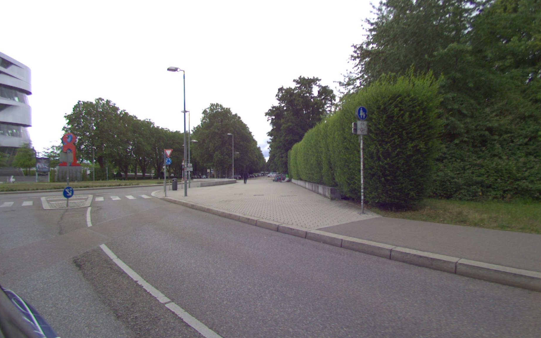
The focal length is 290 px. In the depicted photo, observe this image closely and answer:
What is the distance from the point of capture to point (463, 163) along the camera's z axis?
486 inches

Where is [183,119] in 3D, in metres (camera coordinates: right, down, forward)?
(-5.72, -3.19, 19.19)

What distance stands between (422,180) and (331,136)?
5.16 meters

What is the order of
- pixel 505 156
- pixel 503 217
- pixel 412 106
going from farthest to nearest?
pixel 505 156 > pixel 412 106 > pixel 503 217

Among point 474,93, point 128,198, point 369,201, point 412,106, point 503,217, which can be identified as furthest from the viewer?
point 128,198

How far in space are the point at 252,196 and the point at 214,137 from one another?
213 feet

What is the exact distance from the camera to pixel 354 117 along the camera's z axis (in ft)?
35.1

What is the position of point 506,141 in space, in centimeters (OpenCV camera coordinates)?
(978, -109, 1240)

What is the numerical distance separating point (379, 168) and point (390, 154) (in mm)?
506

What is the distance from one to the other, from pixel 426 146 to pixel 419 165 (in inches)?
22.6

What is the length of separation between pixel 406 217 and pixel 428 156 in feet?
7.88

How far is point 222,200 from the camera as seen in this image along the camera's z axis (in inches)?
524

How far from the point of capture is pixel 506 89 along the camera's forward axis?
15.9 metres

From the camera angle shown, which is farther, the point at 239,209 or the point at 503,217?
the point at 239,209

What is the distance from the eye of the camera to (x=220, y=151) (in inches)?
3075

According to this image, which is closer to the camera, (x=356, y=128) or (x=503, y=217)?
(x=503, y=217)

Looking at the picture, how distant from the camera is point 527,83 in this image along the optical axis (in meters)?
15.8

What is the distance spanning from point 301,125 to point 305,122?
36.5 inches

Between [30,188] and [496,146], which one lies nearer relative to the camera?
[496,146]

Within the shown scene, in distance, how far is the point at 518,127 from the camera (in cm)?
1278

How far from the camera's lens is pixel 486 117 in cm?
1303

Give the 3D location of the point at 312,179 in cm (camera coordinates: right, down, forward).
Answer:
(286, 72, 1994)

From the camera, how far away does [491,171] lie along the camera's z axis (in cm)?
1190
